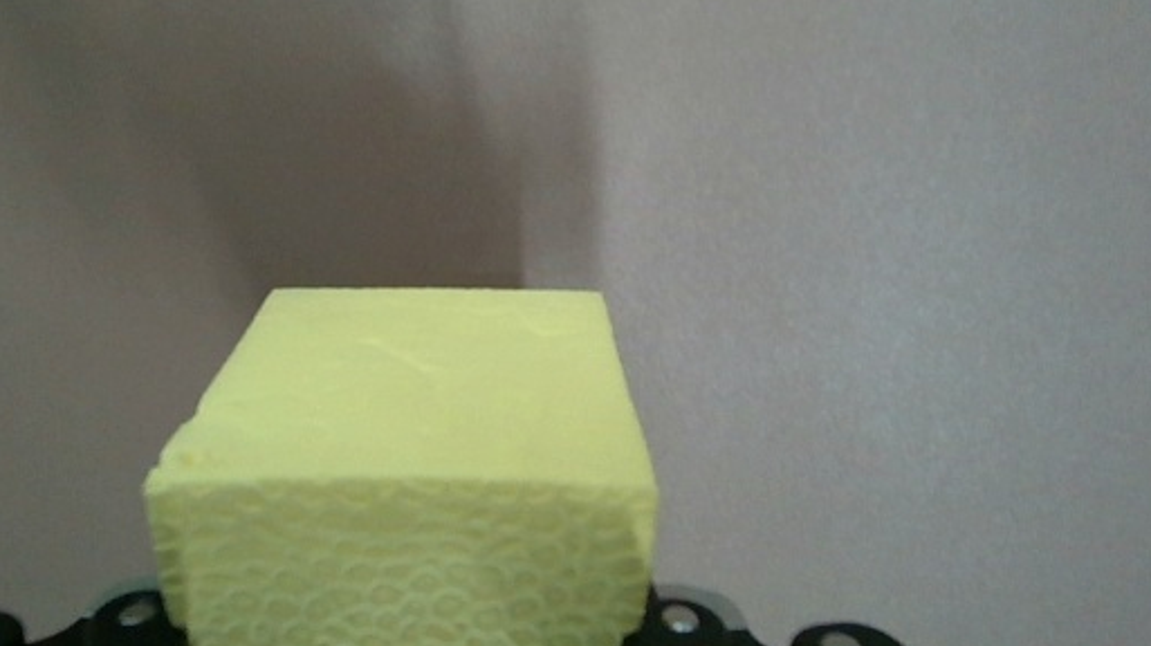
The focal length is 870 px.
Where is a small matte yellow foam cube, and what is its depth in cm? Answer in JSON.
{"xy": [402, 496], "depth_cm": 10.0}
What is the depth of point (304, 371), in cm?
12.4
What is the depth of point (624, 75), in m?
0.200
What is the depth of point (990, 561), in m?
0.215
